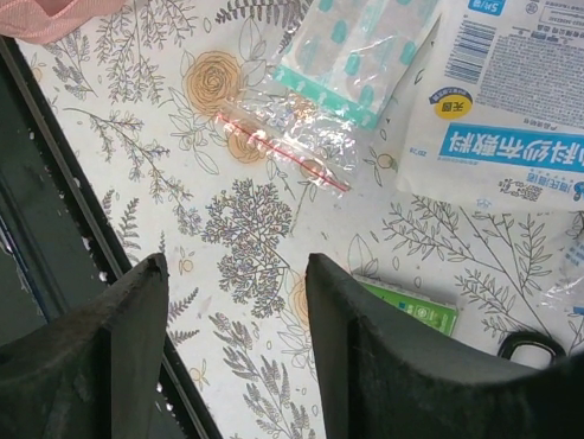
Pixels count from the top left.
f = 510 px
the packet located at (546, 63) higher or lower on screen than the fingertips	higher
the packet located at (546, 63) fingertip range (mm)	190
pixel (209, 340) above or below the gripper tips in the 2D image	below
